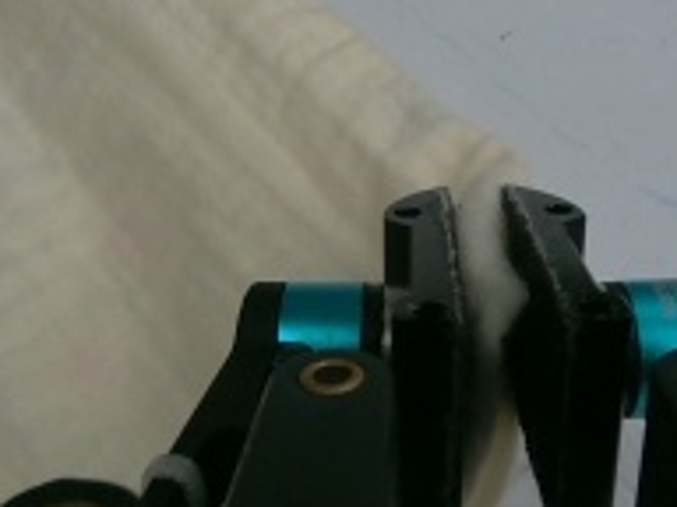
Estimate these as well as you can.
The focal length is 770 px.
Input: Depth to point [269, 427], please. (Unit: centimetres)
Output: 6.4 centimetres.
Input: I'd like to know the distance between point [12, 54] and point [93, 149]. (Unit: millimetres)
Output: 37 millimetres.
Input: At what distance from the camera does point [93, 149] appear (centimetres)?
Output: 14.7 centimetres.
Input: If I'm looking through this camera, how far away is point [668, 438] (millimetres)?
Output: 67 millimetres.
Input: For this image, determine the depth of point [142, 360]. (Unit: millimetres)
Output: 124 millimetres.
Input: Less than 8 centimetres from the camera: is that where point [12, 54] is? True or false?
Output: False.
